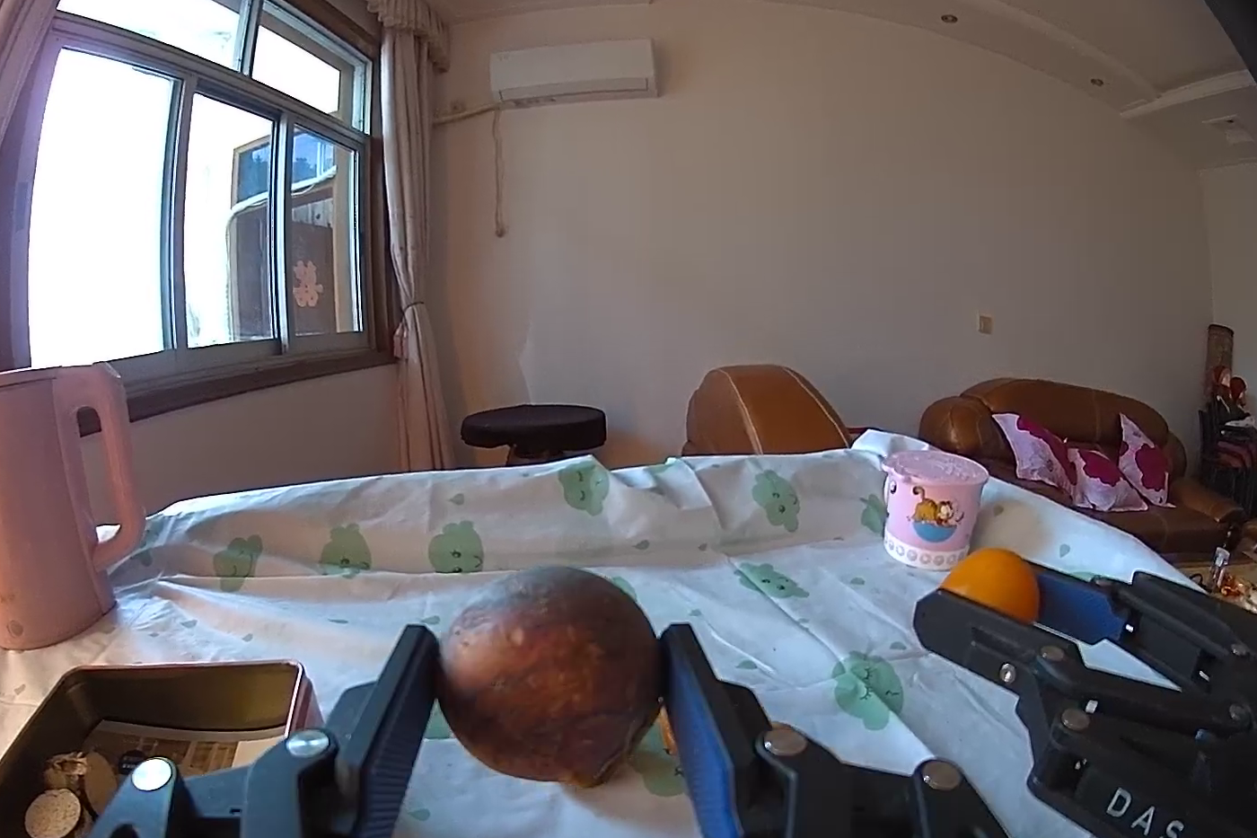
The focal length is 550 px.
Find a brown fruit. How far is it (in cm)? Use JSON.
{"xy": [550, 688], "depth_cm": 9.6}
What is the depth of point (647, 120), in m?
2.136
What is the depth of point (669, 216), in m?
2.269
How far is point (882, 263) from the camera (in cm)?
210.4
